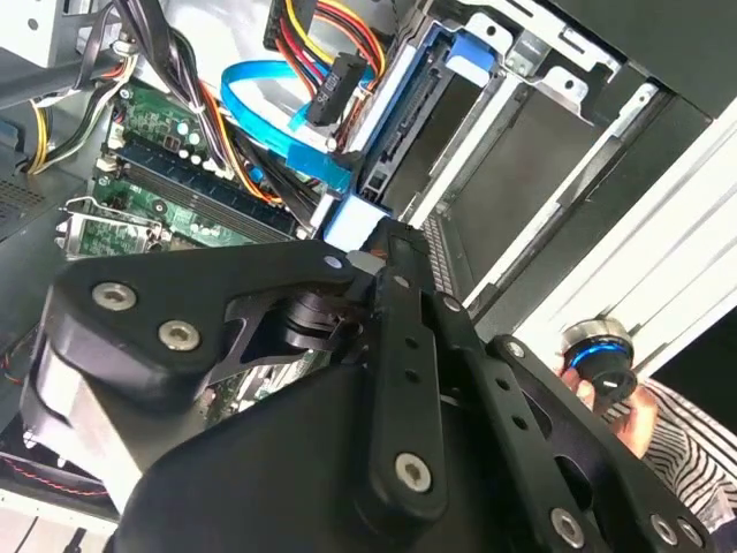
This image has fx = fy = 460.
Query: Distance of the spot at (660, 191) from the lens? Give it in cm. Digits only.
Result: 35.8
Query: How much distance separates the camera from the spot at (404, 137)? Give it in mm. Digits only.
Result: 187
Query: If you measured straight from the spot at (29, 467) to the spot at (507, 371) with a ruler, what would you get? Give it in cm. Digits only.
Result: 34.4
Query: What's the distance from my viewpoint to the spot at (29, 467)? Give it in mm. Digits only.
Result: 302
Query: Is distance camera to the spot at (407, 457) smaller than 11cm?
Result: Yes
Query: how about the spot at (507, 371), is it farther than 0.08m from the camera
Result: Yes
